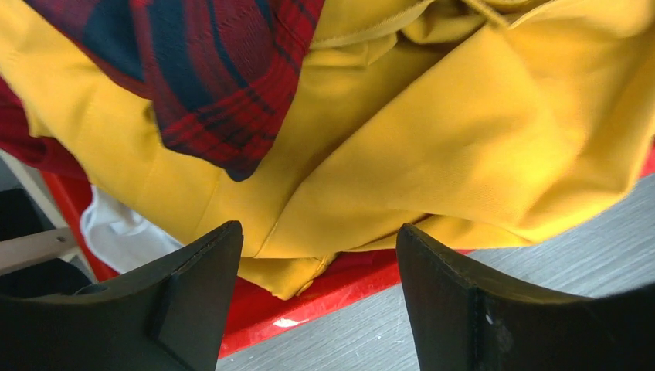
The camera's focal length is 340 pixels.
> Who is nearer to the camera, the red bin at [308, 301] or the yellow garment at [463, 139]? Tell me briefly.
Going with the yellow garment.
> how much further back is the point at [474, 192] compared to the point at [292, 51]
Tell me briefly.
Around 32mm deeper.
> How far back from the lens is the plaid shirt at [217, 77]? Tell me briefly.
About 117mm.
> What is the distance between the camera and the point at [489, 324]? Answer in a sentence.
The depth is 67mm.
